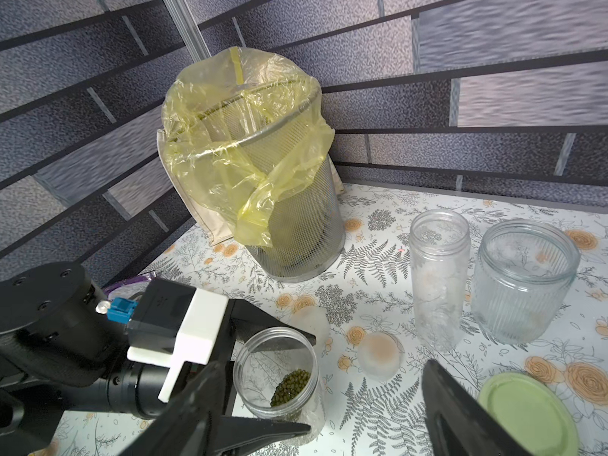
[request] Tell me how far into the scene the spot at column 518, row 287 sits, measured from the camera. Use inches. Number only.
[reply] 9.1
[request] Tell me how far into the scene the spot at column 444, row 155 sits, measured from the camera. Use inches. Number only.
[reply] 20.3
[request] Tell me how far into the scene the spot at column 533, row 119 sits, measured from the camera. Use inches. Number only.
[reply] 15.5
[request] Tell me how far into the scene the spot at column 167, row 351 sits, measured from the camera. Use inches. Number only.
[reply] 6.7
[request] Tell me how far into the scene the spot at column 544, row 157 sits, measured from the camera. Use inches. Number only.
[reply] 16.4
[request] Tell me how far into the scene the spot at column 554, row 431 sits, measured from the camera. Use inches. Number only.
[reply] 9.2
